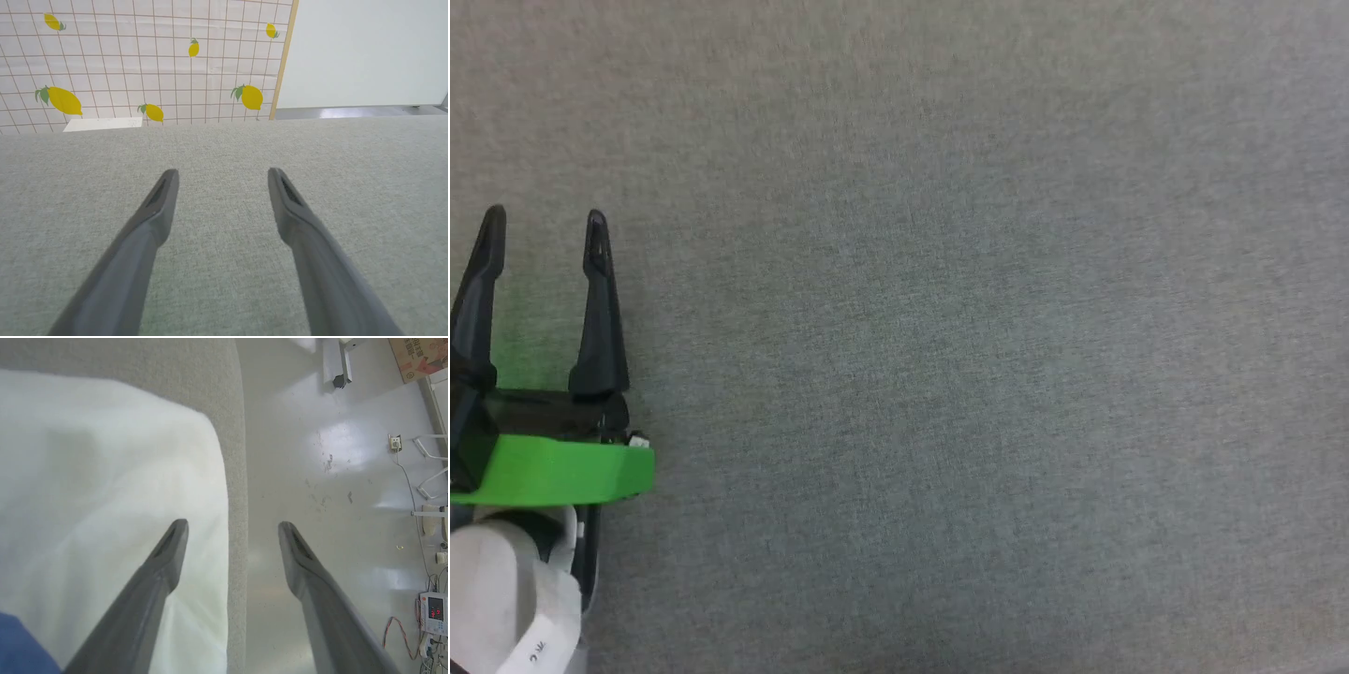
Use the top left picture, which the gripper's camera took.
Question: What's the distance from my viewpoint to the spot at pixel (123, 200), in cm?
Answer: About 17.1 centimetres.

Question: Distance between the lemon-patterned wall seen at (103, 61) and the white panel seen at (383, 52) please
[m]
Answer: About 1.151 metres.

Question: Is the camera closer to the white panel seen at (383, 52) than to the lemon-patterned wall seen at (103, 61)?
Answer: No.

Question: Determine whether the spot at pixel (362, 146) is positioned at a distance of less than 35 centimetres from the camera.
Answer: Yes.

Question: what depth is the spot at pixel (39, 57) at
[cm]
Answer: About 58.0 centimetres.

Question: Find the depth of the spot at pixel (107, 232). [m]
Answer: About 0.145 metres.

